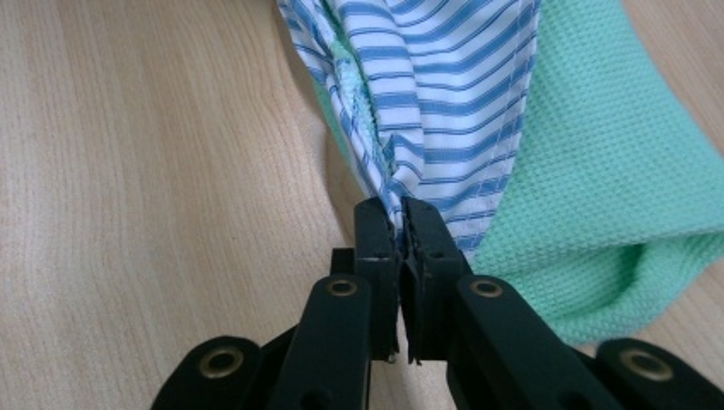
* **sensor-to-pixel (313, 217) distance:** 12.4 centimeters
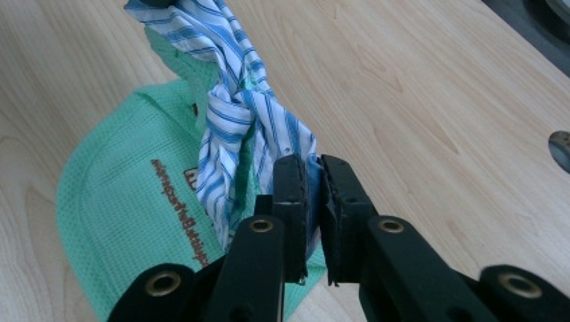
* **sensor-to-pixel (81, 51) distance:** 22.6 centimeters
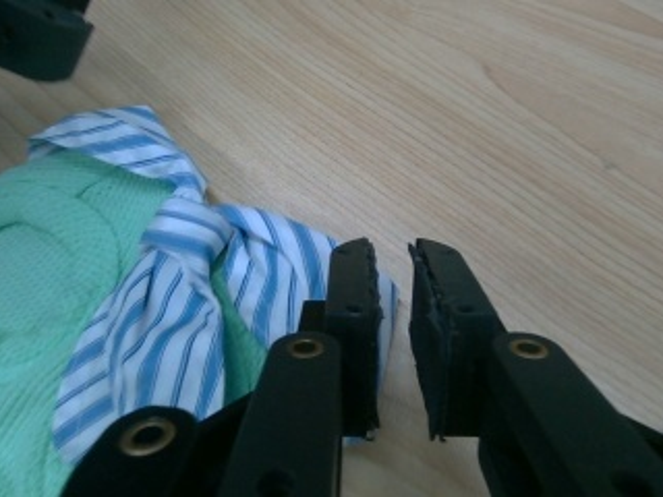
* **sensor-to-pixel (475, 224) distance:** 14.2 centimeters
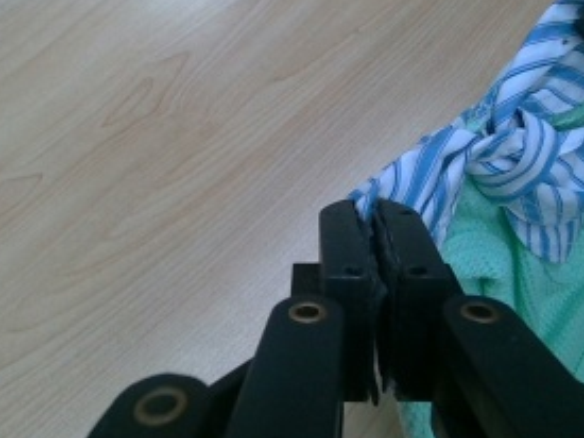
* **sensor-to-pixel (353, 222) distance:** 9.8 centimeters
